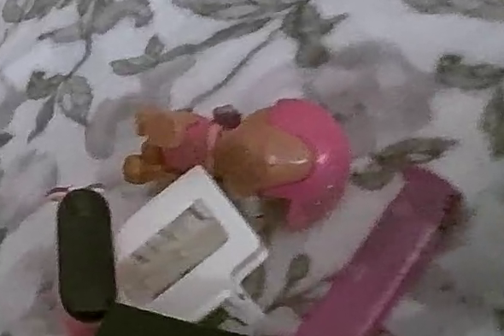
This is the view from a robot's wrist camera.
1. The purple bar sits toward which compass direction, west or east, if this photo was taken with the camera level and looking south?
west
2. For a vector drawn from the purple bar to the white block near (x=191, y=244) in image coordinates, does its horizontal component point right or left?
left
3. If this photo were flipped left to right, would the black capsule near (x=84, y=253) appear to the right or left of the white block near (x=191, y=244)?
right
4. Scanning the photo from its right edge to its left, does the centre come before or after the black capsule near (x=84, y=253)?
before
